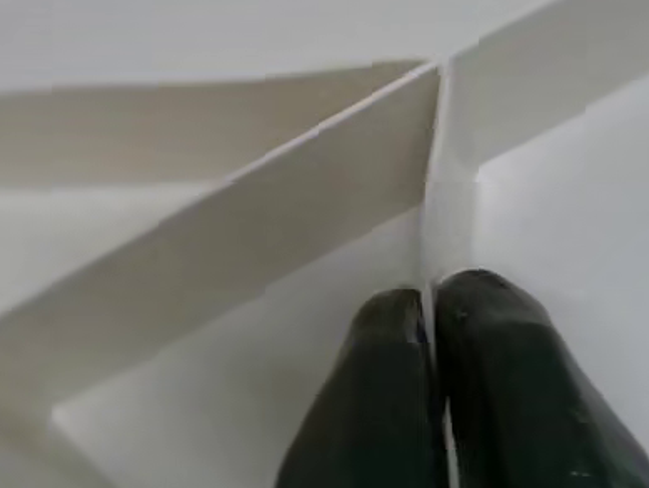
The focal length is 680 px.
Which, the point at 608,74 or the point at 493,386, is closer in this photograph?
the point at 493,386

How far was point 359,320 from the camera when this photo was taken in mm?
86

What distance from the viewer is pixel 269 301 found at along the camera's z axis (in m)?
0.124

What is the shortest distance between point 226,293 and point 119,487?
0.039 m

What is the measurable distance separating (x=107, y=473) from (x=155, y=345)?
0.98 inches

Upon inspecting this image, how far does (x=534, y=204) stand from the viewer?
117 mm

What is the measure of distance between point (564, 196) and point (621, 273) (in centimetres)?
1.7

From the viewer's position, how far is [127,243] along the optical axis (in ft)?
0.332

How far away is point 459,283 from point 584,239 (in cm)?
4.1

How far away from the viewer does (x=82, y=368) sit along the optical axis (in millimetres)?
117

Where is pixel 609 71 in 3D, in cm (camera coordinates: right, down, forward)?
(5.0, -3.0, 11.5)

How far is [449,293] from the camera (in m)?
0.084

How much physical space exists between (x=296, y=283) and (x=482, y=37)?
0.172ft

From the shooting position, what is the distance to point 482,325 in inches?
2.89

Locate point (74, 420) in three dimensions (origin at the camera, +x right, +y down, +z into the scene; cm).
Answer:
(-4.5, 3.2, 12.4)

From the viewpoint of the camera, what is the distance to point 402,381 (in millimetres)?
67

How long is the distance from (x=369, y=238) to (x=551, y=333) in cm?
5.2

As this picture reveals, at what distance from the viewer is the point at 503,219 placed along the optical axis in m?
0.116

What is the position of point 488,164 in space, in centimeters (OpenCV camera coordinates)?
(2.9, -1.4, 11.6)
